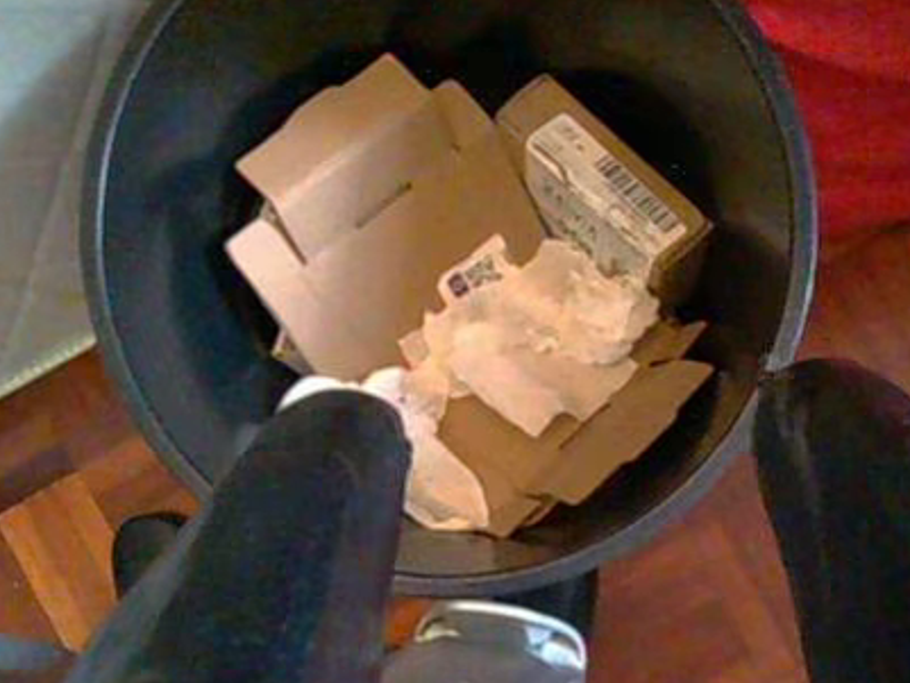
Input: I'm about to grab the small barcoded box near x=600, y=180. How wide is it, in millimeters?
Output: 58 mm
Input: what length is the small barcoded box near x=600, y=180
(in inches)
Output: 5.2 in
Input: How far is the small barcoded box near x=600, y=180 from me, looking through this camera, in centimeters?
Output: 47.2 cm
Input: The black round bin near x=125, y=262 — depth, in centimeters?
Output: 39.1 cm
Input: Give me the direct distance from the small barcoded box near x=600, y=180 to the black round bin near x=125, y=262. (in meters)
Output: 0.228 m
